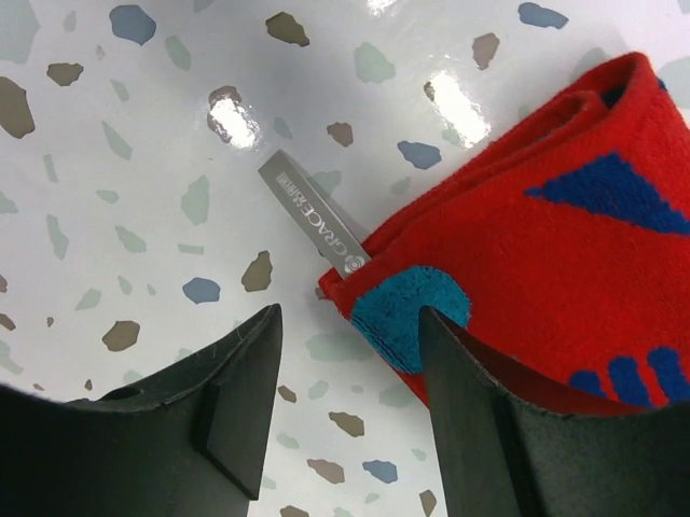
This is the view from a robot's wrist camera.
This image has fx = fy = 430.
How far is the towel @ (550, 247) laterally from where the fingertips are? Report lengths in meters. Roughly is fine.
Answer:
0.07 meters right
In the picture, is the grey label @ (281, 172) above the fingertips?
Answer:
yes
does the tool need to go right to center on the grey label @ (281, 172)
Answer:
no
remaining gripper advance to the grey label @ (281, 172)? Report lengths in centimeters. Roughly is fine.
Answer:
5 centimeters
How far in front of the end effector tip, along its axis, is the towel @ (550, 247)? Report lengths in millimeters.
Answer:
12 millimeters
